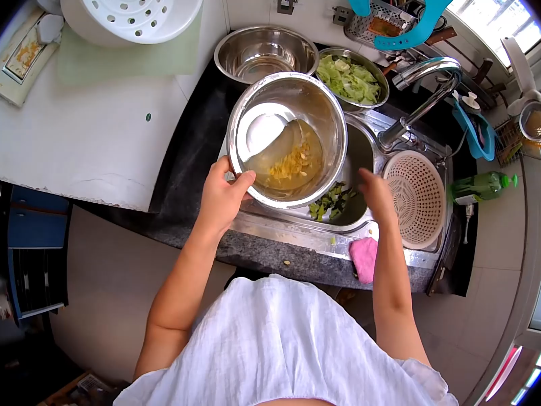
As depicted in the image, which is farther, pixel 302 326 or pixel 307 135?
pixel 307 135

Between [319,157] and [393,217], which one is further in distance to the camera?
[319,157]

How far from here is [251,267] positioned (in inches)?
18.88

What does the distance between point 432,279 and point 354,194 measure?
406mm

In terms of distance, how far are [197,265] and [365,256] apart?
0.41m

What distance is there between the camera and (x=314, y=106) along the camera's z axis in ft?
1.22

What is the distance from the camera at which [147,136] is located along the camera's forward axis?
35.6cm

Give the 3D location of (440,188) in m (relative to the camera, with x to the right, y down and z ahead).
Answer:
(0.585, -0.051, 0.535)

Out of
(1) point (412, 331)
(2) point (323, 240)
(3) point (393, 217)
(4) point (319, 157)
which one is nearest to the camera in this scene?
(1) point (412, 331)

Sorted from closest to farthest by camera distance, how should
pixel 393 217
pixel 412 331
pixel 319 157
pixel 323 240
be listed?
pixel 412 331
pixel 393 217
pixel 319 157
pixel 323 240

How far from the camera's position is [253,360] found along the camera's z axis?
0.18 meters

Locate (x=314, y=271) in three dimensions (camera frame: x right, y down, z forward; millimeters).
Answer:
(110, 172, 490)

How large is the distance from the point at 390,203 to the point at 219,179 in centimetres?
33.8

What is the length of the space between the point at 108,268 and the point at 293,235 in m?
2.40

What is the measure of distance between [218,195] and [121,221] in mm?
418

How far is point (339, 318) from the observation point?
275 millimetres

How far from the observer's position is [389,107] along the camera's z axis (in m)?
0.57

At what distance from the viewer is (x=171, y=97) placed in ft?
1.27

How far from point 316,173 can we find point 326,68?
1.167 ft

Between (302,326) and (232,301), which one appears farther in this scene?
(232,301)

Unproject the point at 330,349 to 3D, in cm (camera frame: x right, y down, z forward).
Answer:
(7.4, 18.2, 20.2)

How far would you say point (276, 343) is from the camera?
8.15 inches

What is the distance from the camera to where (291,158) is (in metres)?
0.44
